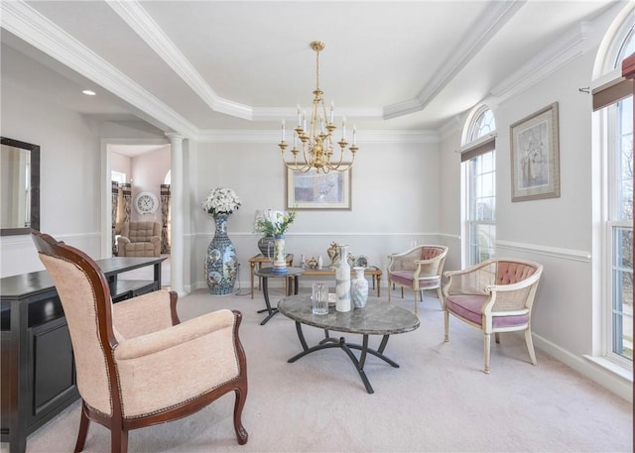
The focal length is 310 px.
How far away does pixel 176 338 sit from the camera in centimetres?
143

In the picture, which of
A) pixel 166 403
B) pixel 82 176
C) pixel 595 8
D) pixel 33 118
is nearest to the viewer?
pixel 166 403

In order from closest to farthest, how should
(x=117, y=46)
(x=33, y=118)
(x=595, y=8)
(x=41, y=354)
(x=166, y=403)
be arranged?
(x=166, y=403)
(x=41, y=354)
(x=595, y=8)
(x=117, y=46)
(x=33, y=118)

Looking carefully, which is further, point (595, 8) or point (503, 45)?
point (503, 45)

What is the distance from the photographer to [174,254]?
4742mm

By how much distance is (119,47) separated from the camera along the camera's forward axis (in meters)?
2.65

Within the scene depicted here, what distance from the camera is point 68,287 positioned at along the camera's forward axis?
133cm

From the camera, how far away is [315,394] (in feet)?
7.02

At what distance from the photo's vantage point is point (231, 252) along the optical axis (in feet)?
15.9

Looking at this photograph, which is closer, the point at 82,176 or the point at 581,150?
the point at 581,150

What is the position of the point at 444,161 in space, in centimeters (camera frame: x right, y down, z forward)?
(205, -105, 506)

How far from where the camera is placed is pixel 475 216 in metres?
4.27

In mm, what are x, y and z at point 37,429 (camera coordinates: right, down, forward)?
(-1557, 1130, 1746)

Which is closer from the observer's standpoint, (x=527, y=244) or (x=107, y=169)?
(x=527, y=244)

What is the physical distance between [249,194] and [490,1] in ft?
13.0

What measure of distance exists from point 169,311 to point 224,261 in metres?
2.73

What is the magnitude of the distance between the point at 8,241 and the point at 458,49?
16.8ft

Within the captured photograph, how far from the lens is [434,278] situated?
406 centimetres

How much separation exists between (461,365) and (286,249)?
10.8 feet

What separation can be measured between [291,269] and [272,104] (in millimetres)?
2319

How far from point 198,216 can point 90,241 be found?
5.17 feet

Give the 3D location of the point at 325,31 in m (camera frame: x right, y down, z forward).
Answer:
(0.07, -1.68, 2.70)

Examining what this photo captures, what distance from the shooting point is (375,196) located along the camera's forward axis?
17.4 ft
